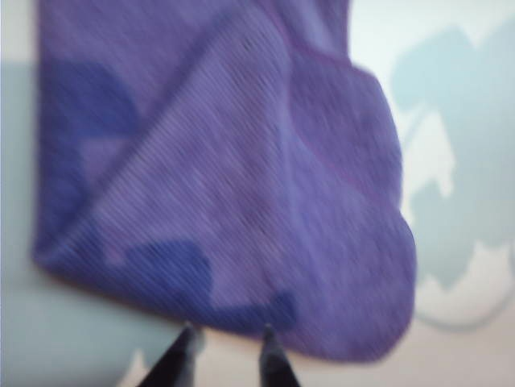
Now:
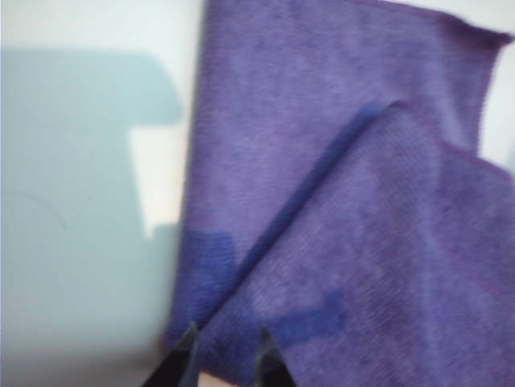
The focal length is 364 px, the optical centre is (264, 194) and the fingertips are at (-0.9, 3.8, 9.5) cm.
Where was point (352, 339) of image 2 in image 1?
[222, 234]
